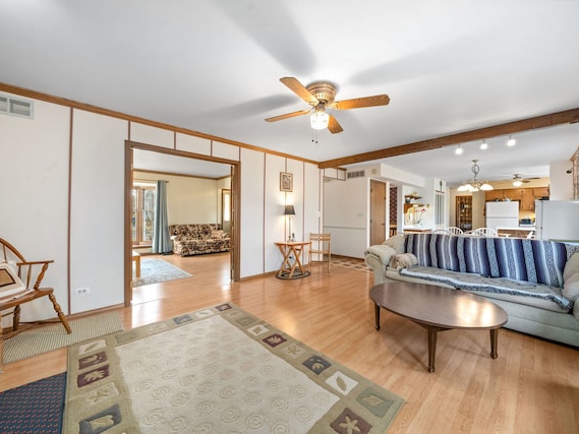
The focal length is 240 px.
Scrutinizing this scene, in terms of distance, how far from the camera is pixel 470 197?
31.0ft

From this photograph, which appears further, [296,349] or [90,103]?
[90,103]

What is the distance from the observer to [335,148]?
15.3 ft

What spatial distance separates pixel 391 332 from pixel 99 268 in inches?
139

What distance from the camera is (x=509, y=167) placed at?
6.17 metres

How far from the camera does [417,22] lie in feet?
5.18

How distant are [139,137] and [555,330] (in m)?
5.19

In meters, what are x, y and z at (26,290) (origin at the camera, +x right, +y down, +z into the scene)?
(-2.48, 0.70, 2.35)

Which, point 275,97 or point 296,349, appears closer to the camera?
point 296,349

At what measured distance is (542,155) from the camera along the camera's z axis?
500cm

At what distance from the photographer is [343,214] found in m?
6.85

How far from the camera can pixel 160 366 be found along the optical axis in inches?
77.2

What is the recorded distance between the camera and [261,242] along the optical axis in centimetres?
476

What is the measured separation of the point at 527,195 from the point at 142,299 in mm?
11331

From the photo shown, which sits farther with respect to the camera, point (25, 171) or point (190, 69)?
point (25, 171)

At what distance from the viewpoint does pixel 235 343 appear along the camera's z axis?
229 cm

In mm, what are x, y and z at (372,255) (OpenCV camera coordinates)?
(1270, 587, 3586)

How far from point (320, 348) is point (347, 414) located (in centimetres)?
74

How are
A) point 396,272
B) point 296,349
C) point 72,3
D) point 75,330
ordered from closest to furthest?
point 72,3 → point 296,349 → point 75,330 → point 396,272

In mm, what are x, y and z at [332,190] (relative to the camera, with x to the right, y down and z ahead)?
(1289, -784, 7102)

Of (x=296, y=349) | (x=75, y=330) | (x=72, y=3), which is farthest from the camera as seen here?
(x=75, y=330)

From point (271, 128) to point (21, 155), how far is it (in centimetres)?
283

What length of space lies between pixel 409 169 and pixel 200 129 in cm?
555
